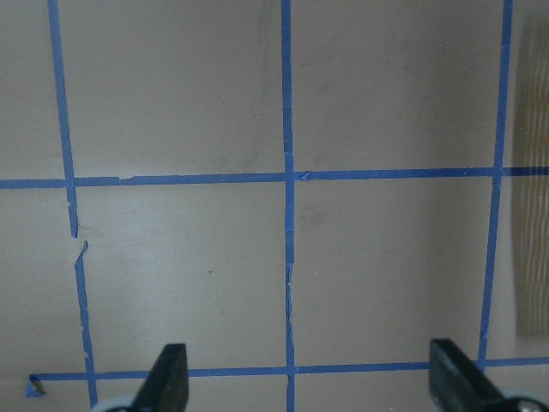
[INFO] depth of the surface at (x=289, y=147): 0.444 meters
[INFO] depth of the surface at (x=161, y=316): 0.477 meters
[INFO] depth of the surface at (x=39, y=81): 0.425 meters
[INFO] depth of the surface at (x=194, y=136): 0.439 meters
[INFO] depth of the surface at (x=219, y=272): 0.469 meters
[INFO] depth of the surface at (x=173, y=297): 0.473 meters
